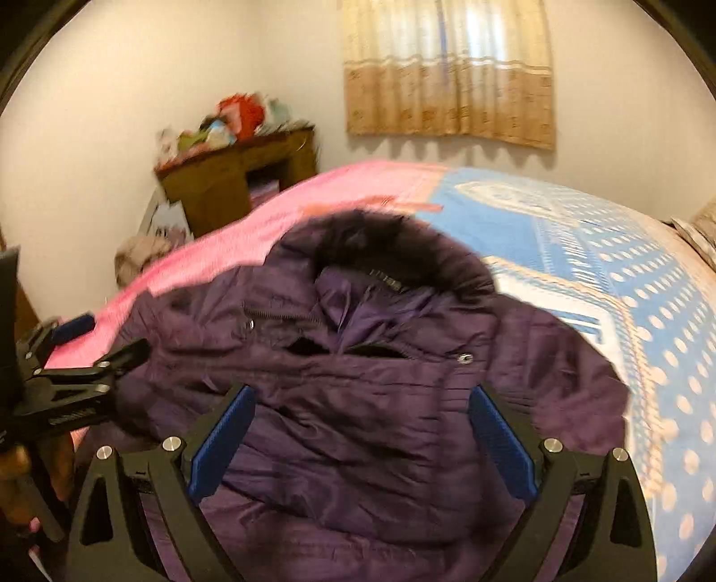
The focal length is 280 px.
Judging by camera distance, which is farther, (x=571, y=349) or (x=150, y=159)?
(x=150, y=159)

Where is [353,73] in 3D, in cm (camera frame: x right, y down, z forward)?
(-4.3, -161.7, 138.9)

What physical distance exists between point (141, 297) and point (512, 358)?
1.330ft

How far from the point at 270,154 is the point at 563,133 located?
1.891m

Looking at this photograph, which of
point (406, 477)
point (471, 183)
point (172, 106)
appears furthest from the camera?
point (172, 106)

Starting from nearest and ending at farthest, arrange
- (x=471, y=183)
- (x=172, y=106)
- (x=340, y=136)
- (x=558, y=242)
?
1. (x=558, y=242)
2. (x=471, y=183)
3. (x=172, y=106)
4. (x=340, y=136)

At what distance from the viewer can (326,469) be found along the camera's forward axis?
0.144 meters

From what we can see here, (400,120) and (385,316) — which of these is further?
(400,120)

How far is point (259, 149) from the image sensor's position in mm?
1430

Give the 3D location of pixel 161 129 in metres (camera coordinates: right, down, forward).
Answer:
(-1.183, -1.063, 1.053)

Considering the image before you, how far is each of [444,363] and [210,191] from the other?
149.6 cm

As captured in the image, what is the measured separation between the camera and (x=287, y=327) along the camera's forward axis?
0.236 meters

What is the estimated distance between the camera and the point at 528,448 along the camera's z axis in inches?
2.46

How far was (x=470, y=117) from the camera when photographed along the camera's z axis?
129.1 centimetres

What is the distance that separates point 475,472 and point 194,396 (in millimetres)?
204

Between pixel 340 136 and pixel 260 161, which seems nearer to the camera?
pixel 260 161

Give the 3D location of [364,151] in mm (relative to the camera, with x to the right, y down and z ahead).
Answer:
(36, -1155, 1805)

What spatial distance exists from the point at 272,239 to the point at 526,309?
387mm

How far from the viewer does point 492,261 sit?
0.340m

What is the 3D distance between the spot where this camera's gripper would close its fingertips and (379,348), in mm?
81

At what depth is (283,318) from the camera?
0.241m

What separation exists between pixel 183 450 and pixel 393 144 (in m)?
2.036

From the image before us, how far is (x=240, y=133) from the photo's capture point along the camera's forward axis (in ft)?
4.980

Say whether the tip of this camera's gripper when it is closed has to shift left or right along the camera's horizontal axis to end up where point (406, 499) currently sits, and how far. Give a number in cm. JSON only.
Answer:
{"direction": "right", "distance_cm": 2.5}

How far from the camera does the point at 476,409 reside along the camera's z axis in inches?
3.83

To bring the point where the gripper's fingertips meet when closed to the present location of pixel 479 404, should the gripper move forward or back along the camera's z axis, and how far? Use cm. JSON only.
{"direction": "back", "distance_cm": 3.4}

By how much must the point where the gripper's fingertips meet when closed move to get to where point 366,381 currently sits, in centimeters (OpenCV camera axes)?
(0.3, 1.2, 4.8)
